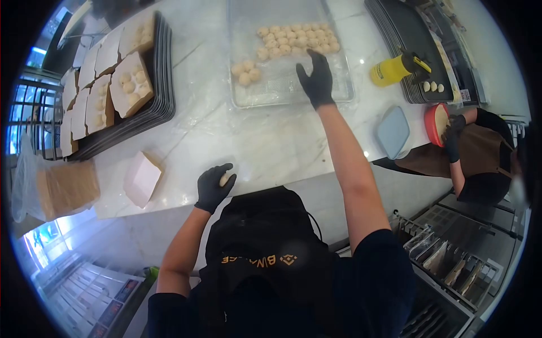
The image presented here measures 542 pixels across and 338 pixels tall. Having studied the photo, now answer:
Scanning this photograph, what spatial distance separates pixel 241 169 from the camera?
0.538m

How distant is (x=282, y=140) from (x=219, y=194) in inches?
9.79

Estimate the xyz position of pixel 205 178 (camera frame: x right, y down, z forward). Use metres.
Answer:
(-0.183, 0.037, 0.452)

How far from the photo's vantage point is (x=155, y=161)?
49.8cm

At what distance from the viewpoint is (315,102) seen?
1.308ft

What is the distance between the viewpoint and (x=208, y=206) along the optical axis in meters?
0.448

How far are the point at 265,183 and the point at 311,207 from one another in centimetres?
93.1

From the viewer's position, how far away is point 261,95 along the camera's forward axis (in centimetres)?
48.5

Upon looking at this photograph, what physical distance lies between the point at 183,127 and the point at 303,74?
384 millimetres

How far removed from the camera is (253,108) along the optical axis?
497 millimetres

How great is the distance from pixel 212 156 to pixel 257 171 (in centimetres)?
15.1

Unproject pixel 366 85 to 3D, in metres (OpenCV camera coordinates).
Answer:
(0.338, -0.285, 0.500)

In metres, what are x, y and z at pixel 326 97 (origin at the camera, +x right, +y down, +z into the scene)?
(0.137, -0.171, 0.394)

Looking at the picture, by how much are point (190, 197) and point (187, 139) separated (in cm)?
19.8

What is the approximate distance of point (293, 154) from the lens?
0.544 metres

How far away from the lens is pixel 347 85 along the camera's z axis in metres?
0.501

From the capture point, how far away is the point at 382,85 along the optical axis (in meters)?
0.517

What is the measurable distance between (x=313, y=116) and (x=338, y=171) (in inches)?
8.32
